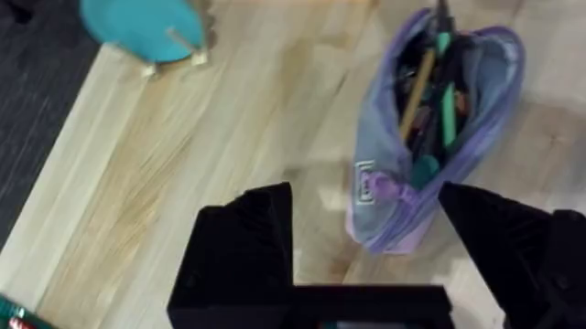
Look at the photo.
- Taking depth into account, what's the distance between the spot at x=504, y=63 and the spot at x=234, y=236? Round it.
- approximately 0.25 m
- How far does the spot at x=225, y=23 sit from the spot at x=255, y=287? Round it.
- approximately 0.37 m
- is the camera less than 0.96 m away from the spot at x=21, y=137
Yes or no?
- no
- Of the spot at x=255, y=287 and the spot at x=28, y=79, which lies nearer to the camera?
- the spot at x=255, y=287
